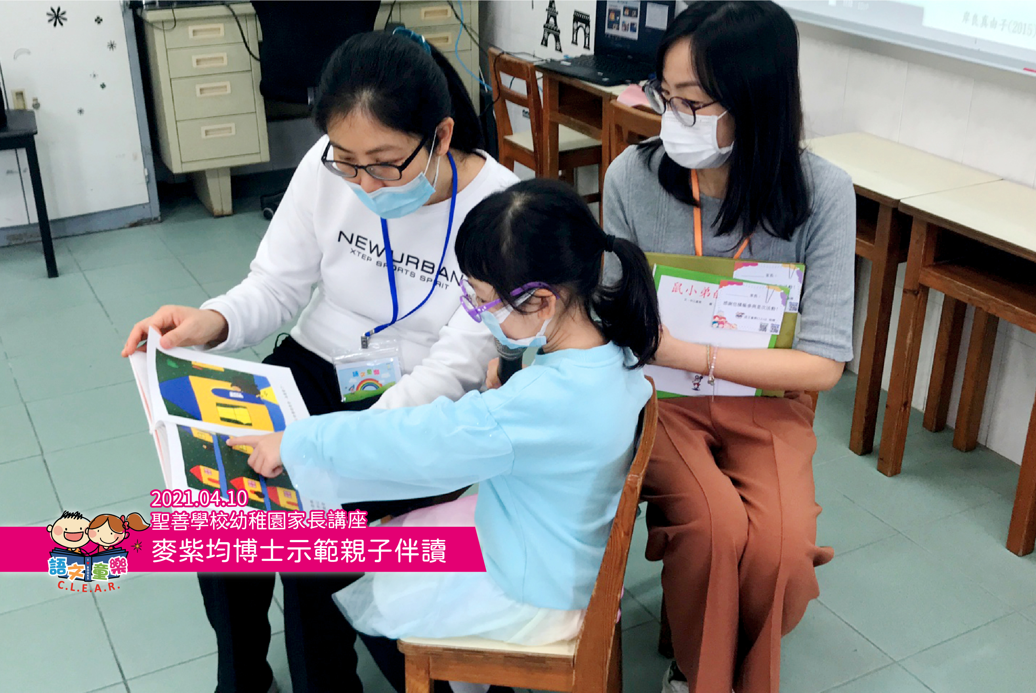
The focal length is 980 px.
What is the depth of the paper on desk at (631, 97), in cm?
296.5
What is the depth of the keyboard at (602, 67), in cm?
346.3
